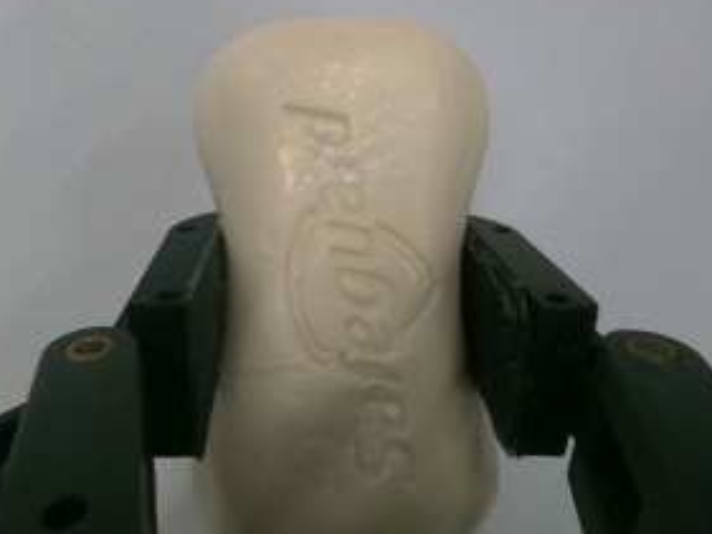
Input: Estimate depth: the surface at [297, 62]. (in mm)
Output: The distance between the lens and the surface at [297, 62] is 90 mm.
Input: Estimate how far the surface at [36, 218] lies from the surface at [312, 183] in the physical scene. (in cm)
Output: distance from the surface at [312, 183] to the surface at [36, 218] is roughly 8.7 cm
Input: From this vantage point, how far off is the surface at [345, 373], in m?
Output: The z-distance from the camera to the surface at [345, 373] is 0.087 m.
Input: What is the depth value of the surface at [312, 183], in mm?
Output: Measured from the camera, the surface at [312, 183] is 89 mm away.
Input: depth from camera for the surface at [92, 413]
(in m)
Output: In camera coordinates, the surface at [92, 413] has a depth of 0.060 m.
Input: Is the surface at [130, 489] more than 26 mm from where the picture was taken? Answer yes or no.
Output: yes
